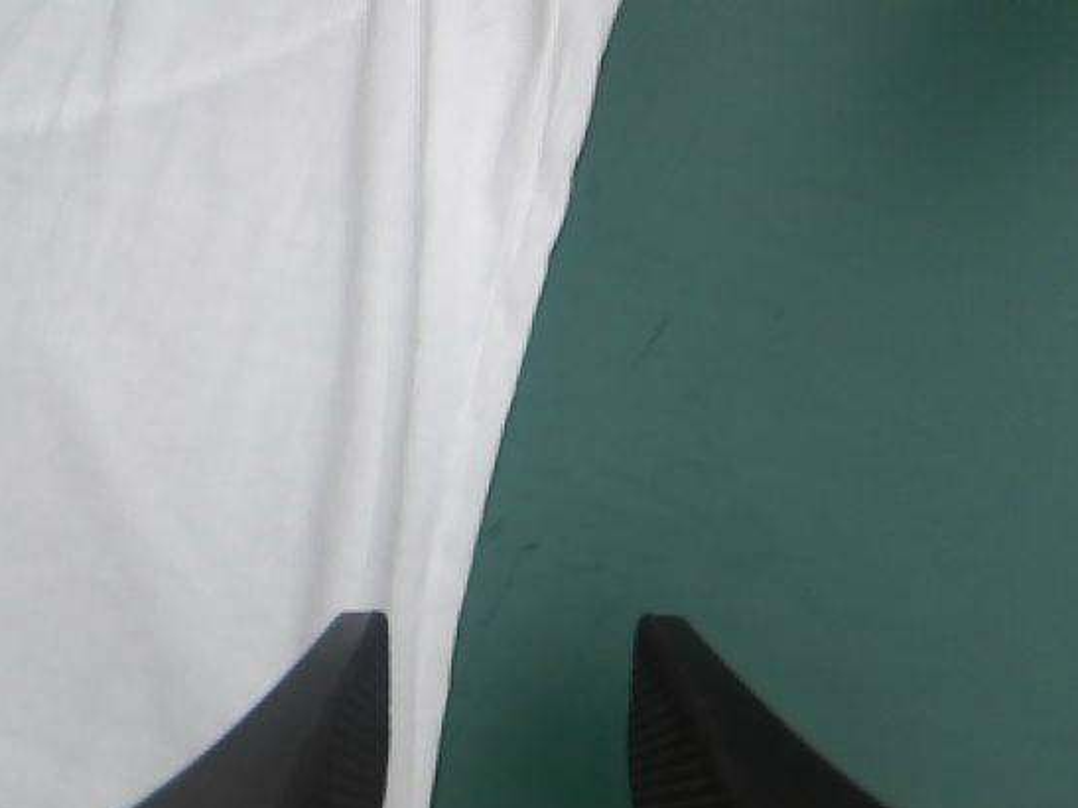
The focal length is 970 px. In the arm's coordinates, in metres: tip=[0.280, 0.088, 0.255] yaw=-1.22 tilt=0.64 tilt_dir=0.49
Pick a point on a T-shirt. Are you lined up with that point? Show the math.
T-shirt: pixel (166, 355)
Going straight down, the gripper lands at: (557, 691)
Error right in the image ~ -0.127 m
Error up in the image ~ 0.104 m
Image right, in the arm's axes = (cos(yaw), sin(yaw)) = (cos(-1.22), sin(-1.22)) = (0.344, -0.939)
Image up, in the arm's axes = (-sin(yaw), cos(yaw)) = (0.939, 0.344)
Move = error right * image right + error up * image up = -0.127 * (0.344, -0.939) + 0.104 * (0.939, 0.344) = (0.054, 0.155) m
Target = tip + move = (0.280, 0.088) + (0.054, 0.155) = (0.334, 0.243) m
Length of the move = sqrt(0.054**2 + 0.155**2) = 0.164 m
Lined up (within 0.02 m)? 0.164 >= 0.02, so no
